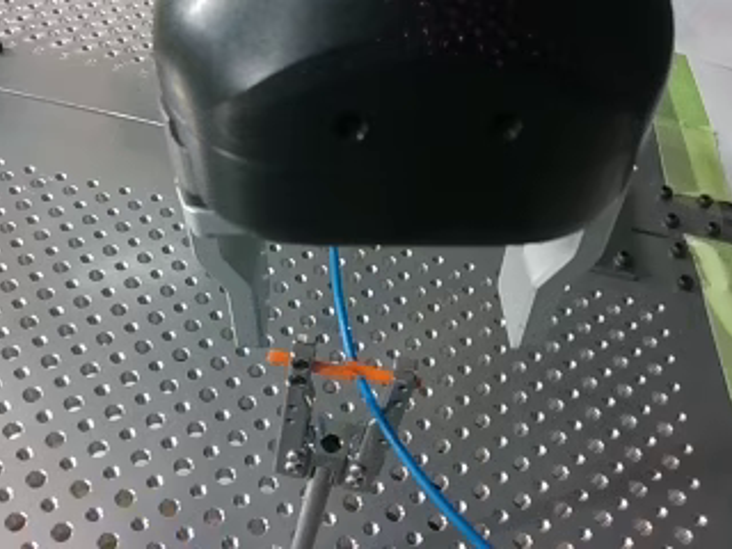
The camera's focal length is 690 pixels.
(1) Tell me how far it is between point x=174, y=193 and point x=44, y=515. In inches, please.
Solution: Approx. 8.4 inches
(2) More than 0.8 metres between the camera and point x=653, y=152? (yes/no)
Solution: No
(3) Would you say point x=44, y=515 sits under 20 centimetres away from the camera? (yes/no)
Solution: No
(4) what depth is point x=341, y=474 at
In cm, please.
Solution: Approx. 21.2 centimetres
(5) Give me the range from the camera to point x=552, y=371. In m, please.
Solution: Approx. 0.394 metres
